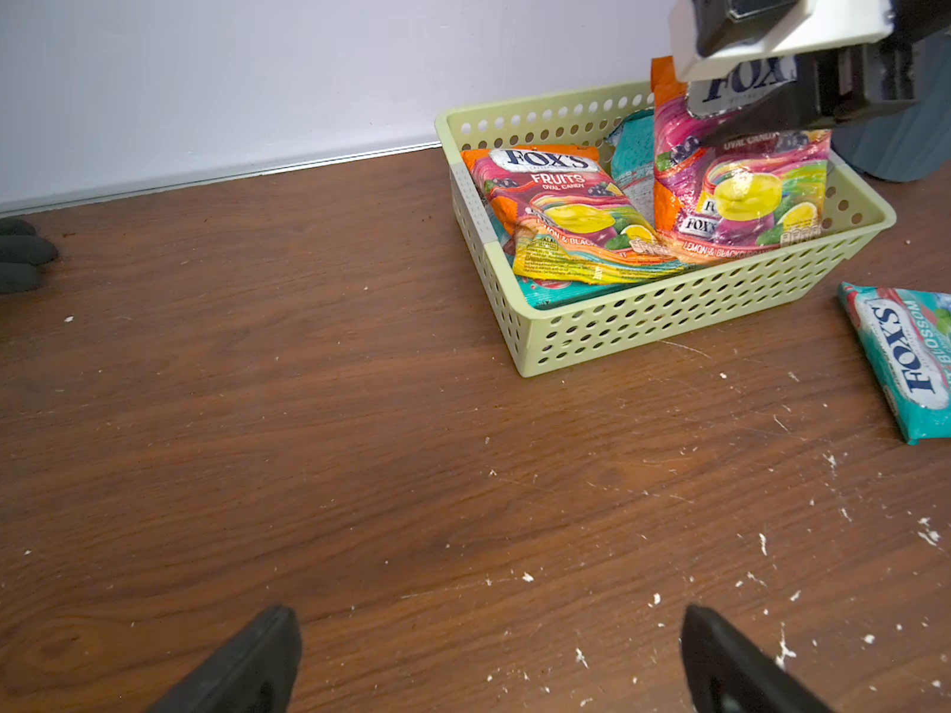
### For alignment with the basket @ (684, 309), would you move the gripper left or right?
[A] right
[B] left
[A]

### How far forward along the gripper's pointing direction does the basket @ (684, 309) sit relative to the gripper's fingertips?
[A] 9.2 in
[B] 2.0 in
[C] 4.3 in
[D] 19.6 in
[A]

